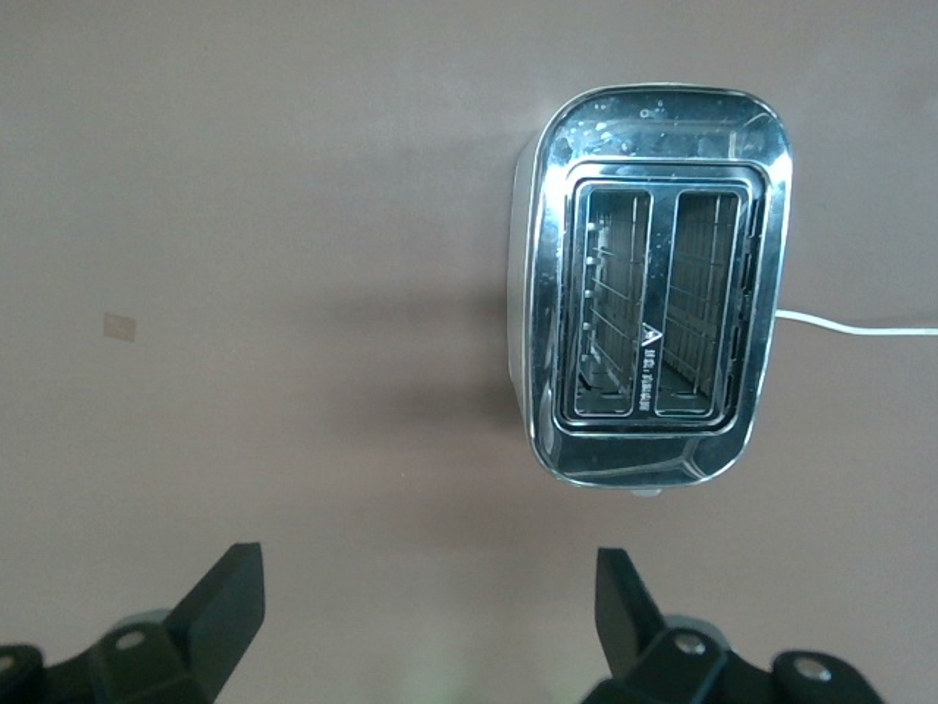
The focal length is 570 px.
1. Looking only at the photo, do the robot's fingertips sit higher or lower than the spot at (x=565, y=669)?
higher
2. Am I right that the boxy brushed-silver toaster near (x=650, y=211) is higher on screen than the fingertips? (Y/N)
Y
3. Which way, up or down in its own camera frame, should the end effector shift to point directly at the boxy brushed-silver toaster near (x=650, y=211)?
up
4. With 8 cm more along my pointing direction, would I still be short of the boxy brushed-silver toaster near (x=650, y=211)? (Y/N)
Y
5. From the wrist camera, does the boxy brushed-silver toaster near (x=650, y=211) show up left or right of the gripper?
right
